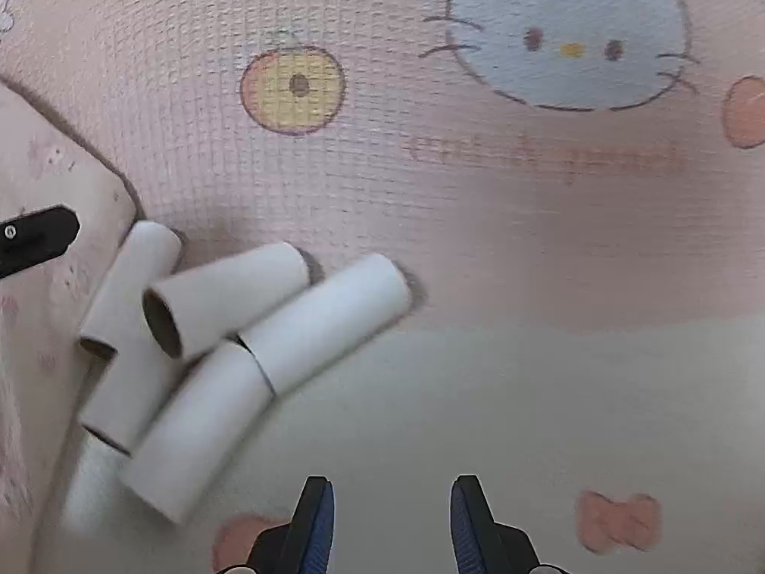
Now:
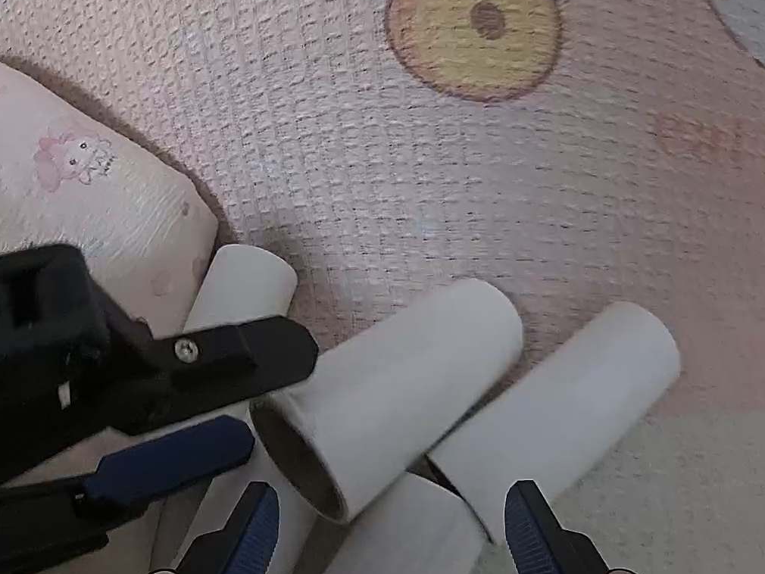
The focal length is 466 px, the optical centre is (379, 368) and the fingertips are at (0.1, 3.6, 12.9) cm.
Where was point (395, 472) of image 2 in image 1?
[217, 338]
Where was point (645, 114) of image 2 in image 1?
[401, 136]
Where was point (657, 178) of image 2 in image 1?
[410, 177]
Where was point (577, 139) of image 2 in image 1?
[352, 155]
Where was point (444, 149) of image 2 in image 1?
[269, 164]
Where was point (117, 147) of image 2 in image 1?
[77, 154]
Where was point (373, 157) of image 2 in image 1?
[229, 169]
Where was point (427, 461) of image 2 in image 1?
[237, 336]
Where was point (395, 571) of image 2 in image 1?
[213, 396]
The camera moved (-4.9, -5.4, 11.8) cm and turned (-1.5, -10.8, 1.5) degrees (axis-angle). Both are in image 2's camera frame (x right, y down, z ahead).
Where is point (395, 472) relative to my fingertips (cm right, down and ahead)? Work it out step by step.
Match in image 1: (217, 338)
Lens distortion: small
With the camera's turn undone = (217, 338) rotated by (1.5, 10.8, -1.5) degrees = (309, 330)
Disparity in y = 330 - 472 = -142 px
Pixels from centre = 330 - 368 = -38 px
Depth = (focal length * move down - pixels from centre * move ahead) / disparity = (466 * (-5.4) - (-38) * 11.8) / (-142) = (-2516.4 - (-448.4)) / (-142) = -2068 / (-142) = 14.6 cm
Right of the camera = (x - centre x) * depth / focal length = (395 - 379) * 14.6 / 466 = 0.5 cm
Down from the camera = (y - centre y) * depth / focal length = (472 - 368) * 14.6 / 466 = 3.3 cm
Offset = (right, down, depth) - fingertips = (0.5, 3.3, 14.6) - (0.1, 3.6, 12.9) = (0.4, -0.3, 1.7) cm
Between the fingers? no
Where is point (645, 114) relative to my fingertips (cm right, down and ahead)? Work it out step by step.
Match in image 1: (401, 136)
Lens distortion: too large to triangulate
Depth by eye ~ 14.9 cm
Right of the camera ~ 11.1 cm
Down from the camera ~ -10.5 cm
Offset = (right, down, depth) - fingertips = (11.1, -10.5, 14.9) - (0.1, 3.6, 12.9) = (11.0, -14.1, 2.0) cm
Between the fingers? no
